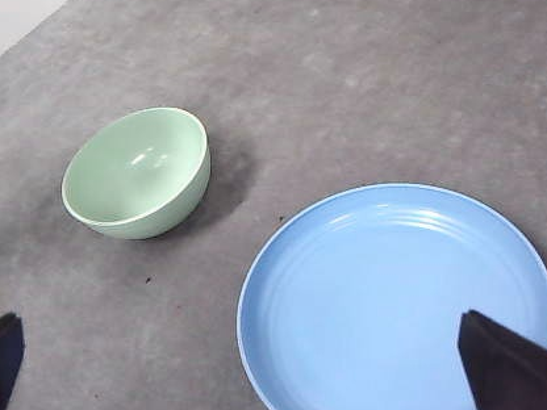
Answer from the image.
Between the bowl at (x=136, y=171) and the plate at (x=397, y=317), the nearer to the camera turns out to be the plate.
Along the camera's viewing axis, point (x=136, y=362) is 17.4 in out.
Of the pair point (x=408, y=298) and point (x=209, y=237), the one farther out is point (x=209, y=237).
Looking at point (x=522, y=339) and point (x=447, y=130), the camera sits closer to point (x=522, y=339).
